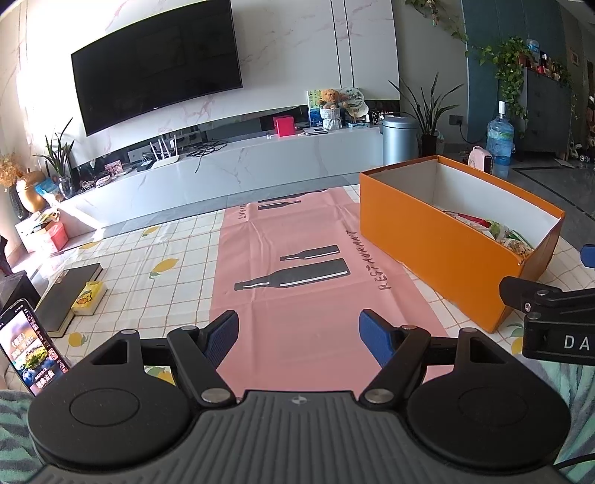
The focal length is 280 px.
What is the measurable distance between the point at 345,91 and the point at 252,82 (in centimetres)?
66.1

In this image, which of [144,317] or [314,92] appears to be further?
[314,92]

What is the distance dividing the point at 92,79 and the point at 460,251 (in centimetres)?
219.5

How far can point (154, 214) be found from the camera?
67.60 inches

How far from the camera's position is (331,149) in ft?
5.78

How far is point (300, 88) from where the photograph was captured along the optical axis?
171.1 centimetres

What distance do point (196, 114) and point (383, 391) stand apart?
6.606 ft

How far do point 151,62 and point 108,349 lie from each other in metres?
1.96

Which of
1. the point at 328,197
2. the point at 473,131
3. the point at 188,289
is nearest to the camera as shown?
the point at 188,289

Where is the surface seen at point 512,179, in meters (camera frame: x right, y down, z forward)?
(1.664, -0.538, 1.634)

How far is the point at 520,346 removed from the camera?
0.24m

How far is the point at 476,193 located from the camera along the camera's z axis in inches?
17.28

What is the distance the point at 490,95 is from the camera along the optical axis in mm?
1849

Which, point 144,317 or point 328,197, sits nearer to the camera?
point 144,317

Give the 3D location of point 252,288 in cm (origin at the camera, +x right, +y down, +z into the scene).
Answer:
(-6.8, 5.8, 40.5)

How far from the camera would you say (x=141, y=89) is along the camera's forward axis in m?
1.40

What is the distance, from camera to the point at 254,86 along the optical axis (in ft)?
5.38

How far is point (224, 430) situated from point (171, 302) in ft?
1.29

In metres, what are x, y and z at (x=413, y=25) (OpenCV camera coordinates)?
(0.901, -1.745, 1.497)

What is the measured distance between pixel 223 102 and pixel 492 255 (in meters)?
1.89

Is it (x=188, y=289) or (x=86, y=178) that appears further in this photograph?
(x=86, y=178)

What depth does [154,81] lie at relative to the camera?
139.1 centimetres

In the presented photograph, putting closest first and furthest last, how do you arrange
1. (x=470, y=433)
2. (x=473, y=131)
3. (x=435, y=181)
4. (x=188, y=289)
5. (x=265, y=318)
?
(x=470, y=433) → (x=265, y=318) → (x=188, y=289) → (x=435, y=181) → (x=473, y=131)
